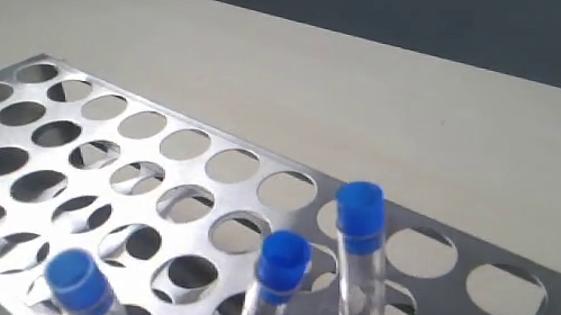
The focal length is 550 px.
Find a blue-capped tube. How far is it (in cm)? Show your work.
Position in the image: (361, 201)
Opposite edges: (340, 286), (383, 286)
Apparent size = 383 − 340 = 43 px
True size ≈ 1.1 cm
Distance = focal length × true size / apparent size = 550 × 1.1 / 43 = 14.1 cm
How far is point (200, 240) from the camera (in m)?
0.18
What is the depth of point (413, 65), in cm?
46.3
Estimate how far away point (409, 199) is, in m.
0.33
